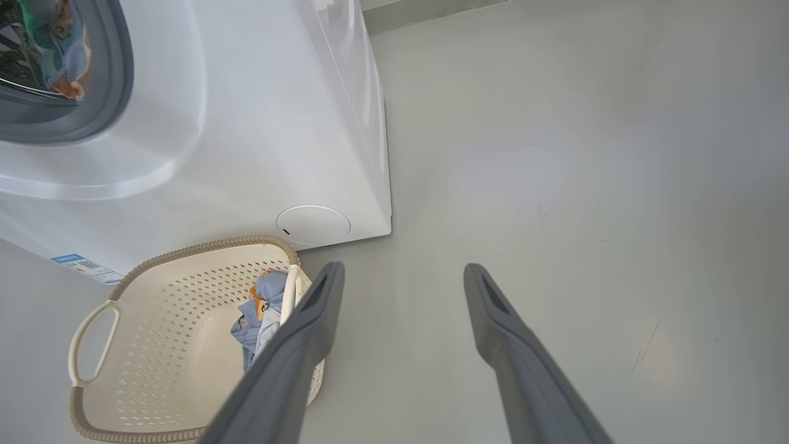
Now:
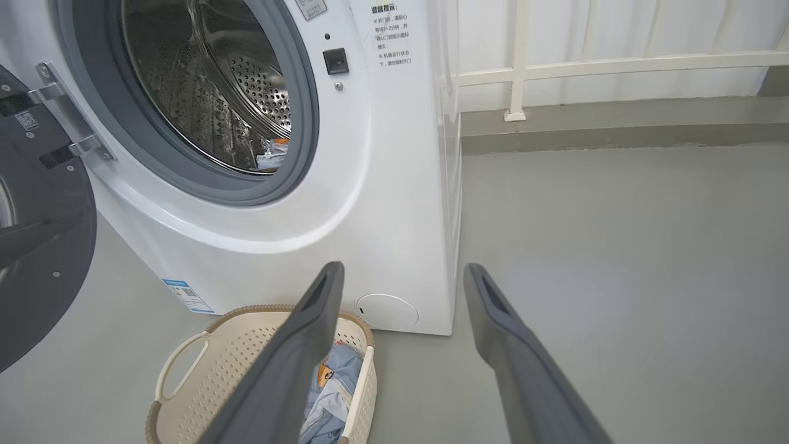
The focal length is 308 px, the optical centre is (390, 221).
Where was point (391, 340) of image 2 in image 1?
[331, 254]
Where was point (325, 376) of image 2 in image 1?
[262, 308]
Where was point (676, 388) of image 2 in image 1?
[614, 228]
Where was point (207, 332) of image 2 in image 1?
[111, 300]
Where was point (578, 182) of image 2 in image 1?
[505, 40]
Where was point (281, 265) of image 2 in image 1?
[168, 205]
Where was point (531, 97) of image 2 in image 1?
out of view
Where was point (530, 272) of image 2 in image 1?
[464, 149]
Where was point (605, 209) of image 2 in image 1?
[534, 63]
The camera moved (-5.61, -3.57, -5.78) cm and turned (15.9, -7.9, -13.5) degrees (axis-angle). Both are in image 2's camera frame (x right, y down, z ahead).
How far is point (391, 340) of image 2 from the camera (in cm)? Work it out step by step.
In image 1: (331, 254)
Lens distortion: small
Corrected for the turn = (331, 254) rotated by (-15.9, 7.9, 13.5) degrees = (355, 332)
Parallax in x = 355 − 391 = -36 px
Pixels from centre = 355 − 390 = -35 px
Depth = (focal length × move right − pixels from centre × move ahead) ÷ parallax = (308 × (-5.61) − (-35) × (-5.78)) ÷ (-36) = (-1727.88 − 202.3) ÷ (-36) = -1930.18 ÷ (-36) = 53.6 cm
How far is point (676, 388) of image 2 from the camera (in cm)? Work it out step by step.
In image 1: (614, 228)
Lens distortion: too large to triangulate
Estimated depth ≈ 39.8 cm
